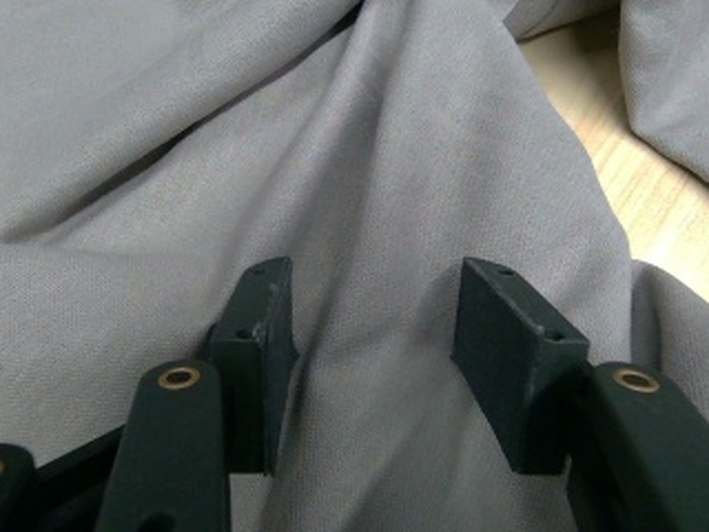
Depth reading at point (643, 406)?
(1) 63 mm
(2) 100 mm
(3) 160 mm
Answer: 1
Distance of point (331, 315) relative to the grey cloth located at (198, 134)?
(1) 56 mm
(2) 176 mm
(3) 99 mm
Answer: 1
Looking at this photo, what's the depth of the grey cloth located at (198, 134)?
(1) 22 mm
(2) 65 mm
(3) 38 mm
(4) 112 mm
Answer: 4
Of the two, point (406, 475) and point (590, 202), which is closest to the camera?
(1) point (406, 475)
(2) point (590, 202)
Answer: 1
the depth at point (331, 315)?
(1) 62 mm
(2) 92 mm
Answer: 2
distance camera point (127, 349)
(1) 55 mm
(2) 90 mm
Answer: 2
